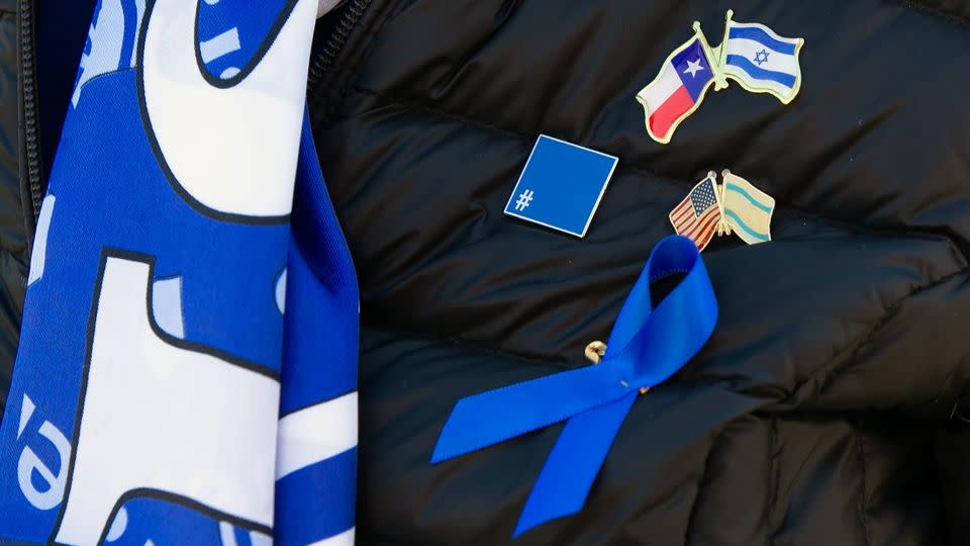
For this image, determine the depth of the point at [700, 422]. 255 millimeters
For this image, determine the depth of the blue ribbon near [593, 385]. 261 millimeters
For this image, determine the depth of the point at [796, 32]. 272 millimeters
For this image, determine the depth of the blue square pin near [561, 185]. 277 millimeters
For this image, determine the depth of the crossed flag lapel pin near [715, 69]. 274 millimeters
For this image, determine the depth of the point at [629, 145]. 277 millimeters
